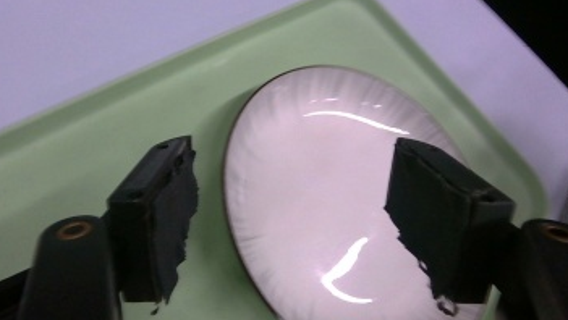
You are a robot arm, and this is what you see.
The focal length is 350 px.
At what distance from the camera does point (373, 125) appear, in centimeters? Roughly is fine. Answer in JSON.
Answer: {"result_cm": 26}
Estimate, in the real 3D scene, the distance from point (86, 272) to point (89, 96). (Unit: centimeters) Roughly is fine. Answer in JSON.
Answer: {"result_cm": 15}
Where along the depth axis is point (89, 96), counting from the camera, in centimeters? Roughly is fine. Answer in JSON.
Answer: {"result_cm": 18}
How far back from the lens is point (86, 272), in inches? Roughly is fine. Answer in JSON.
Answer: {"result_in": 2}
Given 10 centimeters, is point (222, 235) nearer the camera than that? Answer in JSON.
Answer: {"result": false}
